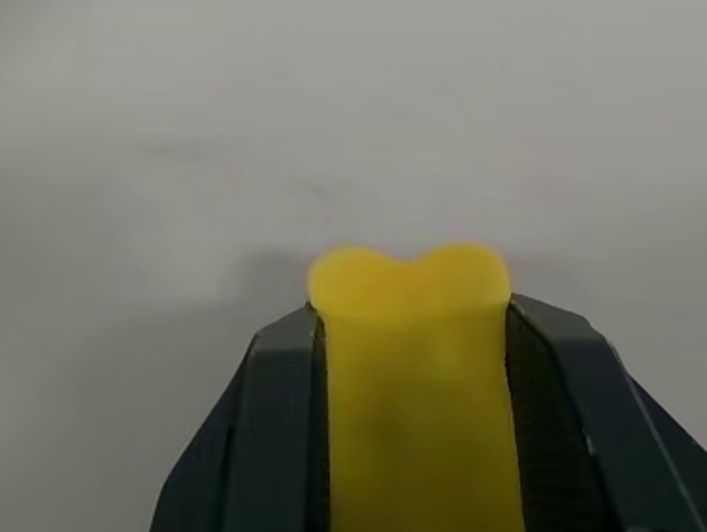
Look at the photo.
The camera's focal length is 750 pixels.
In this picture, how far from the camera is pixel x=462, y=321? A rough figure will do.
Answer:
About 0.10 m from the camera.
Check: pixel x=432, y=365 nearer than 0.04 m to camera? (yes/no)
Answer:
No.
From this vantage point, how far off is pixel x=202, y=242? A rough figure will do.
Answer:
Looks like 0.13 m.
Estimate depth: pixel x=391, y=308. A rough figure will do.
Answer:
I'd say 0.10 m.
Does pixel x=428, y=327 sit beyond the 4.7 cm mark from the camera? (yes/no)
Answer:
Yes.
